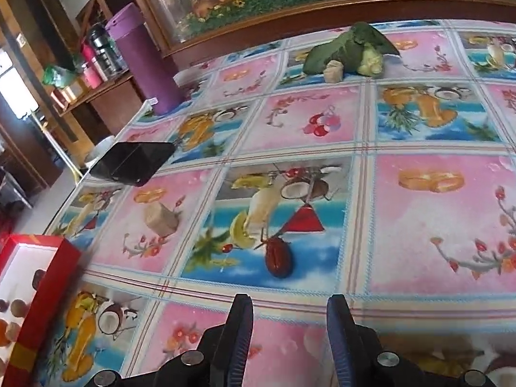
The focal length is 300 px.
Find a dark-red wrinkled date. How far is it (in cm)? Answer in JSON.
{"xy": [278, 259], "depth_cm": 19.1}
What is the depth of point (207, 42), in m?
1.152
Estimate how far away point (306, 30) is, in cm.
102.7
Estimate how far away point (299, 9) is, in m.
0.962
